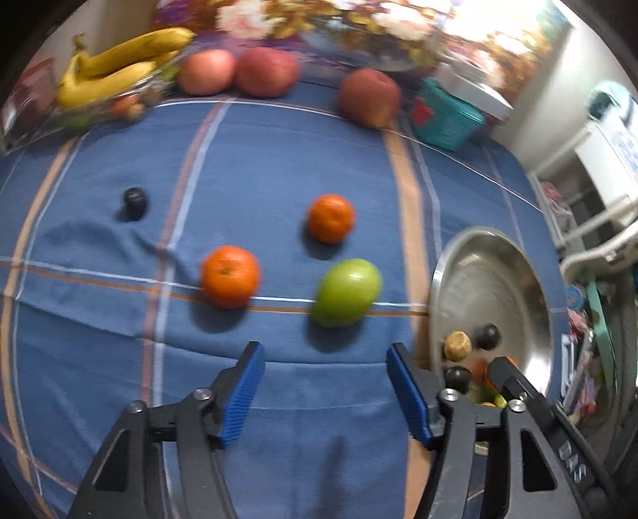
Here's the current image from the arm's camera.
If the photo were cut along a vertical line running between the orange @ (331, 215) and the small dark fruit @ (488, 337), which piece would hold the orange @ (331, 215), the right or left one? Answer in JSON.

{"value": "left"}

A person stands opposite the camera, facing it. Is 'reach left from the small dark fruit @ (488, 337)' the right advice for getting the orange @ (331, 215)? Answer in JSON.

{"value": "no"}

Would you be wrong to say the steel bowl @ (483, 282) is in neither the centre nor the left of the picture? Answer in JSON.

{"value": "no"}

If this photo were rotated 90 degrees clockwise, would the steel bowl @ (483, 282) end up nearer the top or bottom? Answer in JSON.

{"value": "bottom"}

